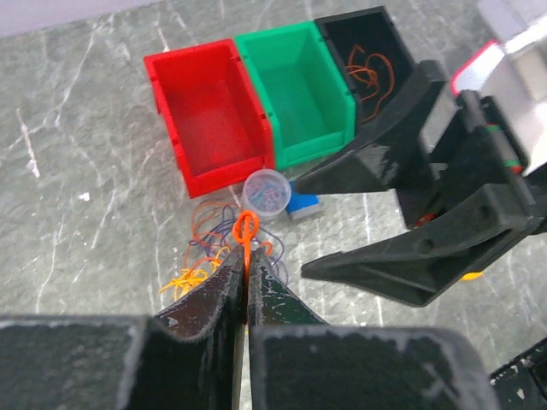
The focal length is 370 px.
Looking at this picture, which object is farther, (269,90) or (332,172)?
(269,90)

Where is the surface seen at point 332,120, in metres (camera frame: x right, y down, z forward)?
(0.086, -0.124, 0.540)

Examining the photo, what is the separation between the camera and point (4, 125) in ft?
1.56

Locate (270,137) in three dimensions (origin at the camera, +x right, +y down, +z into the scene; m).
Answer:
(-0.004, -0.084, 0.466)

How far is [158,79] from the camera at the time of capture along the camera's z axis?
0.45 m

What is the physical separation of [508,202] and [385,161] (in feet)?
0.34

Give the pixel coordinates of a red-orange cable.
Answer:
(245, 229)

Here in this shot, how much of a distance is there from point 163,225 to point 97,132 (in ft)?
0.53

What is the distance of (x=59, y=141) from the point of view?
1.589 feet

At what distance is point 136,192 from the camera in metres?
0.48

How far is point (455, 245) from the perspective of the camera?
0.17 meters

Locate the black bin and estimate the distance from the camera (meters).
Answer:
(369, 68), 0.597 meters

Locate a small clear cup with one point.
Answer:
(266,190)

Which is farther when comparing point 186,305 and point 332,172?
point 332,172

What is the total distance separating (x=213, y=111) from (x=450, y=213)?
1.382 ft

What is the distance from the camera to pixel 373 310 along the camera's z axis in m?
0.50

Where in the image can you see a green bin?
[297, 85]

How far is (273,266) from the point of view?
0.49 m

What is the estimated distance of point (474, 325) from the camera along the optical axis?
0.52 metres

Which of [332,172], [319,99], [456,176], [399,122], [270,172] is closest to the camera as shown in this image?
[456,176]

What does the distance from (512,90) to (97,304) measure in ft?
1.48
